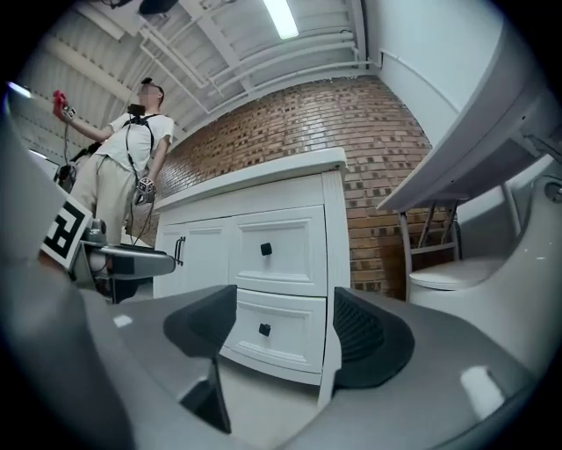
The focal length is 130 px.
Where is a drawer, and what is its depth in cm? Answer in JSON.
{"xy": [277, 253], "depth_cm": 33.5}
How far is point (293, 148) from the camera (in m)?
0.955
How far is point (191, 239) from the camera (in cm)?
48.0
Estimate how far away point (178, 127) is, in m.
2.103
